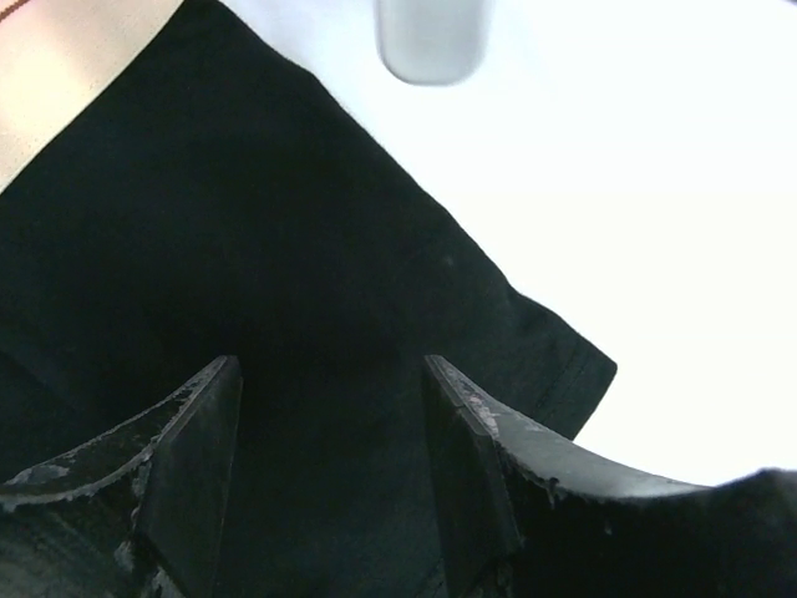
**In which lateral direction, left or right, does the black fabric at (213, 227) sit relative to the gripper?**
left

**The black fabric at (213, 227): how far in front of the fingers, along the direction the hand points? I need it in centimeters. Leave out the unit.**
3.1

